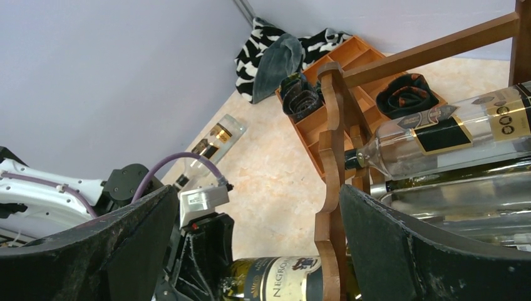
With the gripper as reference, the labelled bottle at (x=469, y=133) sits to the right.
The remaining forward travel before the fingers are even with the labelled bottle at (x=469, y=133) is 12.1 centimeters.
